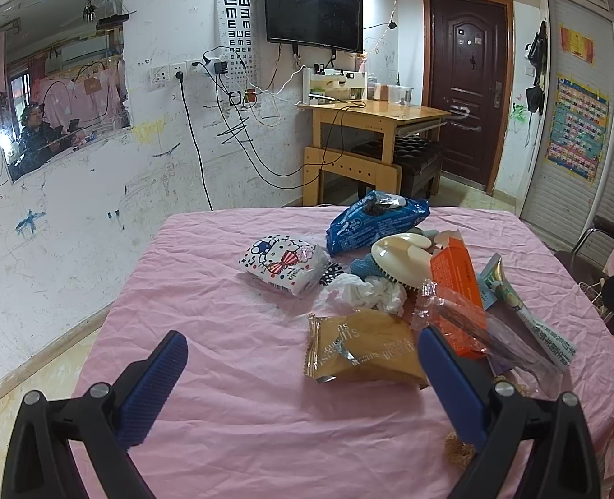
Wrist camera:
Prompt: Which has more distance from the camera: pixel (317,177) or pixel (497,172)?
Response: pixel (497,172)

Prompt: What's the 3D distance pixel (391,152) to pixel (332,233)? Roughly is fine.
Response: 1.2 metres

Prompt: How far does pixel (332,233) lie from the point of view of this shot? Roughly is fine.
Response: 0.3 metres

